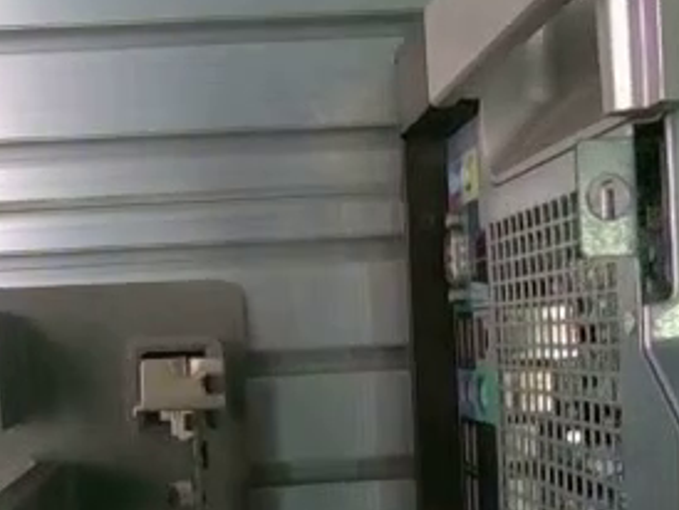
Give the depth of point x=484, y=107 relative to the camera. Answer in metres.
Maybe 0.305 metres.
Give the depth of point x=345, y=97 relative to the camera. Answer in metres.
Maybe 0.359 metres.
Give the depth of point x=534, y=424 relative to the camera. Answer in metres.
Maybe 0.270 metres.
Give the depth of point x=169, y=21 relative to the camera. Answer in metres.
Maybe 0.353 metres.
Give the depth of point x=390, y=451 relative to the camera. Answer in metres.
Maybe 0.351 metres.
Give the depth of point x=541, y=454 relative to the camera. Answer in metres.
Maybe 0.266 metres.
